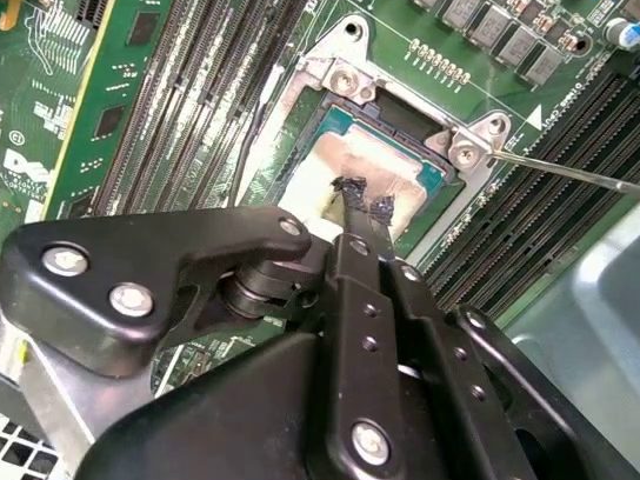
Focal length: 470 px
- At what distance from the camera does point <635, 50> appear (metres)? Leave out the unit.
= 0.137
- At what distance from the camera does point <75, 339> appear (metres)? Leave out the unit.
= 0.064
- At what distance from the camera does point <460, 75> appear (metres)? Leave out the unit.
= 0.146
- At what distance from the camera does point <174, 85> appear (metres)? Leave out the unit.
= 0.147
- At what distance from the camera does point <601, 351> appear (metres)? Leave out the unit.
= 0.156
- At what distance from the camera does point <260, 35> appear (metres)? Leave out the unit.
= 0.141
